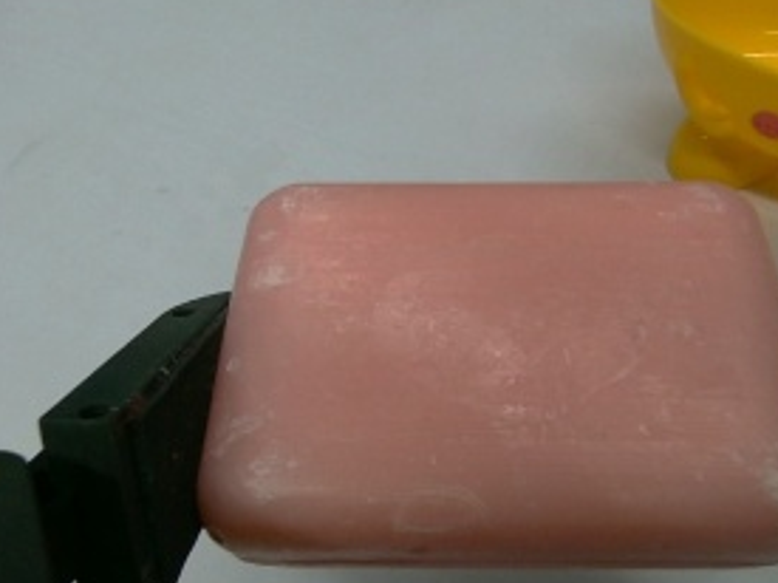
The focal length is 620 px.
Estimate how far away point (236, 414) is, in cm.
7.3
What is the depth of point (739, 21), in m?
0.19
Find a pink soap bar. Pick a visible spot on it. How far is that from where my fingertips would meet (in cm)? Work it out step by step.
Where the fingertips would meet: at (494, 349), depth ≈ 11.2 cm
Pink soap bar: at (516, 394), depth ≈ 7.2 cm
Forward = object depth − fingertip depth = 7.2 − 11.2 = -4.0 cm
Right of the fingertips ≈ -0.1 cm
Down from the fingertips ≈ 0.2 cm
Distance = √(forward² + right² + down²) = √((-4.0)² + (-0.1)² + 0.2²) = 4.0 cm
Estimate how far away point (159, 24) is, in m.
0.28
